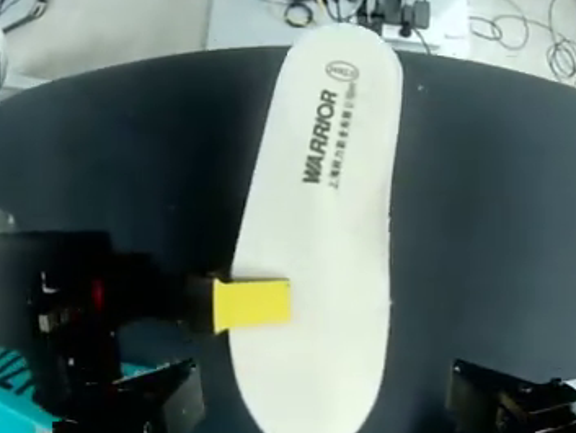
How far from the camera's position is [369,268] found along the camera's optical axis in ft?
0.55

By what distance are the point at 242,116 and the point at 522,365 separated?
428mm

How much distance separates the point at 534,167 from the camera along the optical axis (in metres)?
0.29

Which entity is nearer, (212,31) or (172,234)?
(172,234)

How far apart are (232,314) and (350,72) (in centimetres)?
13.5

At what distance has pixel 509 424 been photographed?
56 millimetres

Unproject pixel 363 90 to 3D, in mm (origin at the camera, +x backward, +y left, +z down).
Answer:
(-171, -38, -67)

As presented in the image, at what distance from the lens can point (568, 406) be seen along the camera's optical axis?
0.05 meters

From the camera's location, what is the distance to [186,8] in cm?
101.0

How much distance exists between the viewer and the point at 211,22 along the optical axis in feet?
3.12

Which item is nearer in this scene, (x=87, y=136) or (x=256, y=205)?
(x=256, y=205)

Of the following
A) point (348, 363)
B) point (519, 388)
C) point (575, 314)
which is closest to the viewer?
point (519, 388)

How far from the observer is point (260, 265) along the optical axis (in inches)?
6.66

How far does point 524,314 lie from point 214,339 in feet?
1.17

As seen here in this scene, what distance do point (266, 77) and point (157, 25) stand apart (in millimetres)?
1012

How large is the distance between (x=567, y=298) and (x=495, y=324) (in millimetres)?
104

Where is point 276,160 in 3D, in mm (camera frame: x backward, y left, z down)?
(-171, 6, -28)

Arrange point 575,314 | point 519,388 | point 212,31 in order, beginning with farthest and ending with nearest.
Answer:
point 212,31
point 575,314
point 519,388

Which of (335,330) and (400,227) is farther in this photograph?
(400,227)

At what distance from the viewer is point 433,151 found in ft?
1.00

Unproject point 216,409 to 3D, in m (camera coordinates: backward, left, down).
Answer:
(-0.385, 0.097, 0.241)

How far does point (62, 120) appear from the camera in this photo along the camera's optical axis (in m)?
0.36

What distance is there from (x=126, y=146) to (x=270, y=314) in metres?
0.28
